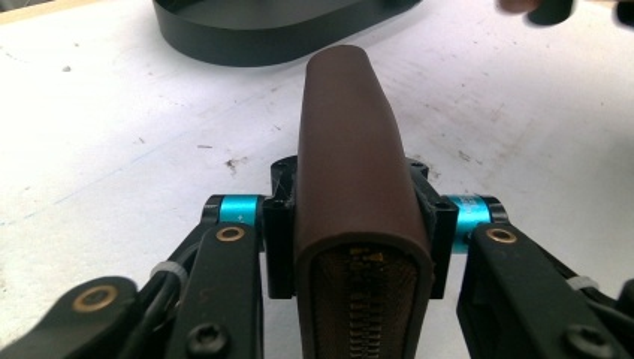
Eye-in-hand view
Input: Depth comparison between the spot at pixel column 580, row 20 and the spot at pixel column 540, row 207: which is farther?
Output: spot at pixel column 580, row 20
Input: Range to the spot at pixel column 103, row 93 (inches)? Leave out the unit.
Output: 8.8
Input: the depth at the spot at pixel column 280, row 329 (inches)? Leave out the unit.
Output: 5.4
Input: How do the spot at pixel column 322, row 57 and the spot at pixel column 458, row 186 compare, which is closer to the camera?
Output: spot at pixel column 322, row 57
Input: Along the viewing direction, how far away is the spot at pixel column 166, row 97 (inches)? Leave out the unit.
Output: 8.8
Input: Any idea how far the spot at pixel column 280, row 329 is from the spot at pixel column 103, row 93 (inches)? Leave out the unit.
Output: 7.9
Input: Please give distance of the spot at pixel column 458, row 186 from the spot at pixel column 322, row 57. In inches, please. Leave out the unit.
Output: 4.3
